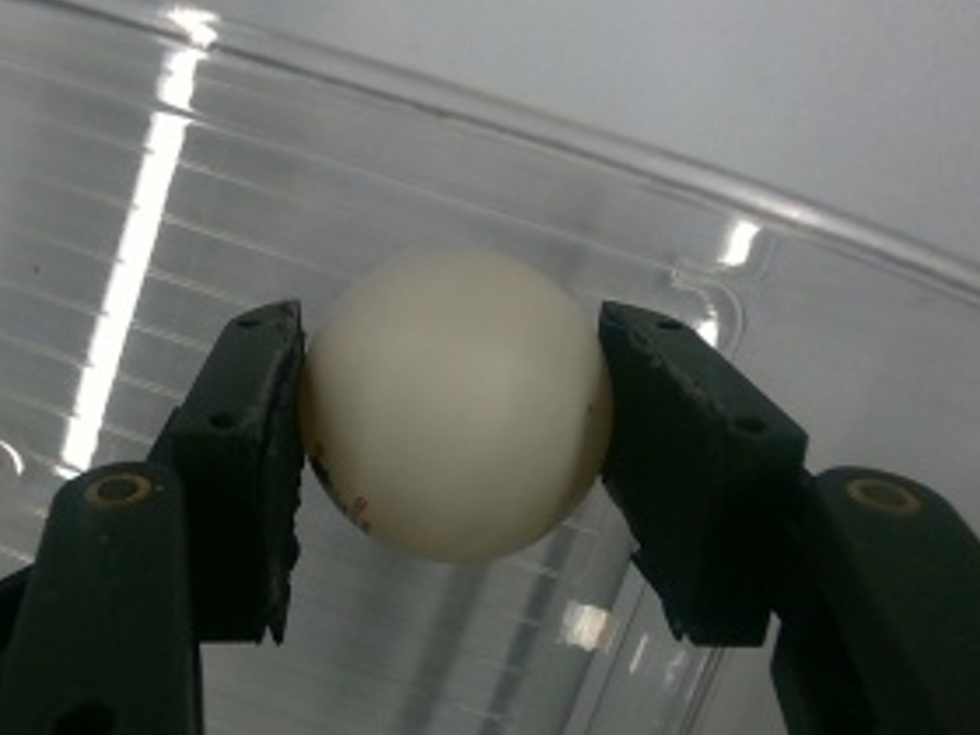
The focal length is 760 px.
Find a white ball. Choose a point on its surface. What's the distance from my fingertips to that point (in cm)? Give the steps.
Where the fingertips would meet: at (450, 365), depth ≈ 11.4 cm
White ball: at (453, 379), depth ≈ 7.9 cm
Forward = object depth - fingertip depth = 7.9 - 11.4 = -3.5 cm
Right of the fingertips ≈ -0.3 cm
Down from the fingertips ≈ -0.1 cm
Straight-line distance = √(forward² + right² + down²) = √((-3.5)² + (-0.3)² + (-0.1)²) = 3.5 cm
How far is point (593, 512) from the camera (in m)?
0.14
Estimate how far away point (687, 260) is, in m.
0.14
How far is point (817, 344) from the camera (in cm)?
14.0
